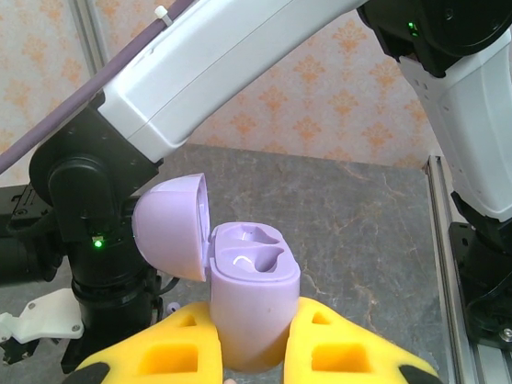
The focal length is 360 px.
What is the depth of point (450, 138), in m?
0.295
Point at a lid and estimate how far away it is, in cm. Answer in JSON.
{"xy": [171, 221], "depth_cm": 7.5}
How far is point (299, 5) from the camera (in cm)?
19.9
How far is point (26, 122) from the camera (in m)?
0.689
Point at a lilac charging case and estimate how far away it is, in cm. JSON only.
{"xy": [246, 258], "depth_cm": 8.1}
